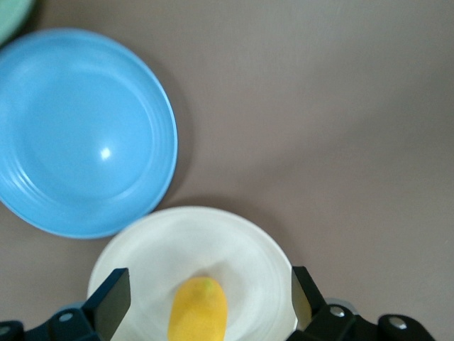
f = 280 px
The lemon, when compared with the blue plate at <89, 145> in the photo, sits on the right.
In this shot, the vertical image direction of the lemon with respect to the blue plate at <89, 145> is down.
